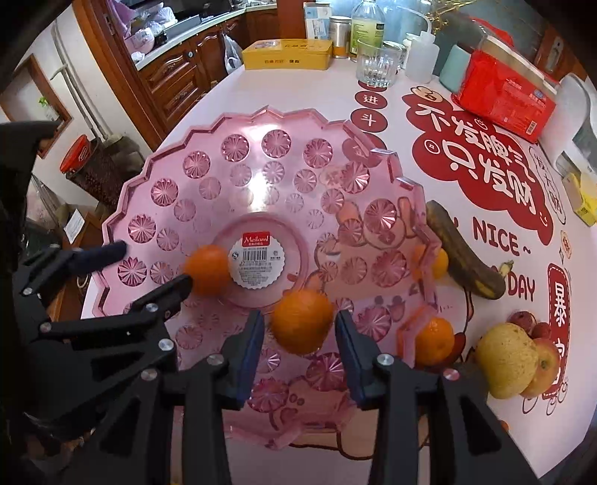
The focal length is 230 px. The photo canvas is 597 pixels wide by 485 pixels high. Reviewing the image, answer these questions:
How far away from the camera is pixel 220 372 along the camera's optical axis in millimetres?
69

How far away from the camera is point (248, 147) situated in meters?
0.206

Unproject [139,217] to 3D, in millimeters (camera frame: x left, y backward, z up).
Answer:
(154, -178, 38)

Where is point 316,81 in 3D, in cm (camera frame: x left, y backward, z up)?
(-3.1, -32.5, 32.0)

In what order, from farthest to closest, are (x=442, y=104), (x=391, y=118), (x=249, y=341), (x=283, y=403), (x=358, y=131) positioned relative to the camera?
(x=442, y=104)
(x=391, y=118)
(x=358, y=131)
(x=283, y=403)
(x=249, y=341)

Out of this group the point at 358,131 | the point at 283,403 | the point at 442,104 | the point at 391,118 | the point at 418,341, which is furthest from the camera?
the point at 442,104

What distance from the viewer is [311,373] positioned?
5.33 inches

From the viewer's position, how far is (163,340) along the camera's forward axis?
0.083 m

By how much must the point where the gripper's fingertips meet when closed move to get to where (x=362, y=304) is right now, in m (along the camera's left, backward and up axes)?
(-0.044, -0.027, 0.003)

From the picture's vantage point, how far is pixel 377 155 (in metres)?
0.166

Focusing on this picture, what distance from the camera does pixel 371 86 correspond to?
12.48 inches

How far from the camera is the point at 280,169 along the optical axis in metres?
0.212

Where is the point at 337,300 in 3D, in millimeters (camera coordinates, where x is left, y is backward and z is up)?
(-30, -175, -34)

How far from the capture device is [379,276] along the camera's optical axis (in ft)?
0.519

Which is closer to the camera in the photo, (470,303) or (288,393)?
(288,393)

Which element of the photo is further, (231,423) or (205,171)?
(205,171)

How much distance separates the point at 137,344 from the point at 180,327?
0.095 meters

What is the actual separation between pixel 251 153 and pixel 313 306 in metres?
0.165

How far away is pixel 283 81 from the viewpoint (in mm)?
329

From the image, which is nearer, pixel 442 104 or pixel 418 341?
pixel 418 341

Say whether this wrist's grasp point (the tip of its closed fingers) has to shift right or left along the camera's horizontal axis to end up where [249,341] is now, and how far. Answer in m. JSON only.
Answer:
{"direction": "left", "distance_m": 0.022}

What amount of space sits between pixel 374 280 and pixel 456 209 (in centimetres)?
16.2

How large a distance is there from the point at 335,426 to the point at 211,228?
0.201m

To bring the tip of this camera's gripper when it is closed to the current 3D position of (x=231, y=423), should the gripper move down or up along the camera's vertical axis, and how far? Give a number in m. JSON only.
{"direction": "down", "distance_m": 0.063}

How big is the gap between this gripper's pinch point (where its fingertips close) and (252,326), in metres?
0.038

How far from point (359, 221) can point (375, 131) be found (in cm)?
17.3

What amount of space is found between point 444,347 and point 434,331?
1.8cm
